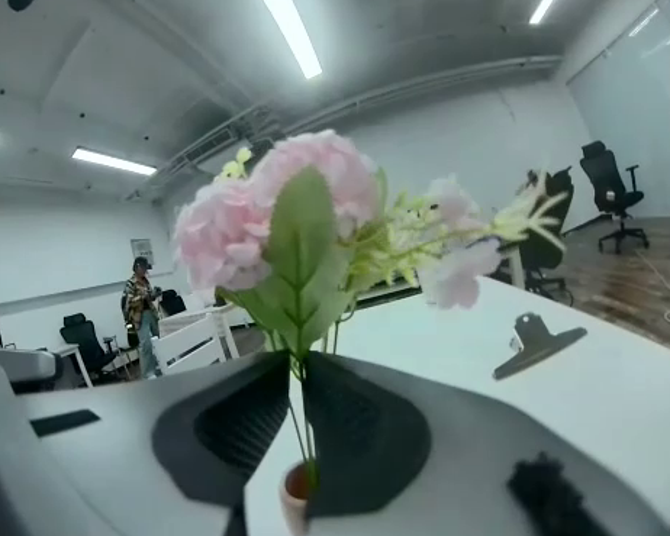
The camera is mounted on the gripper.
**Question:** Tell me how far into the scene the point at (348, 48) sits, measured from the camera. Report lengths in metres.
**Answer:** around 2.073 m

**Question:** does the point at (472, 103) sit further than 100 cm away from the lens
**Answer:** yes

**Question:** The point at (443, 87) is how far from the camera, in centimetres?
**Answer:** around 260.4 cm

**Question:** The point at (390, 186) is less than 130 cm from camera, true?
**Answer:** no

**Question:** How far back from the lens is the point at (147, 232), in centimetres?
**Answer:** around 341.6 cm

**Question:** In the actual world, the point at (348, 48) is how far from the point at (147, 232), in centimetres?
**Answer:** around 484.0 cm

